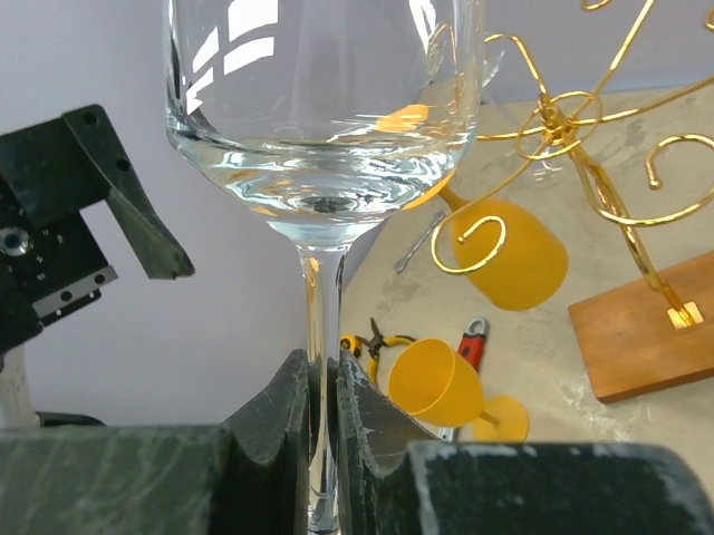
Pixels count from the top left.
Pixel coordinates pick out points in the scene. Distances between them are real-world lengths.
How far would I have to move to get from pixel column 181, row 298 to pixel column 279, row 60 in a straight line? Somewhere around 788 mm.
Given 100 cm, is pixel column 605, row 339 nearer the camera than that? Yes.
